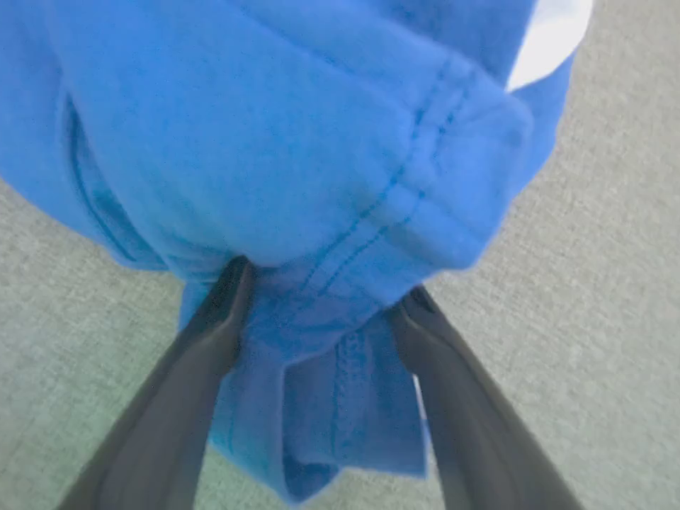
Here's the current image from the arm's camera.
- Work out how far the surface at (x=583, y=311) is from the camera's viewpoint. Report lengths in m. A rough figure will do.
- ~0.14 m
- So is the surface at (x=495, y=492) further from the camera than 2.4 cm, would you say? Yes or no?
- yes
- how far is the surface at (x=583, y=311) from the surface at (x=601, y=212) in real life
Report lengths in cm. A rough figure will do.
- ~4 cm
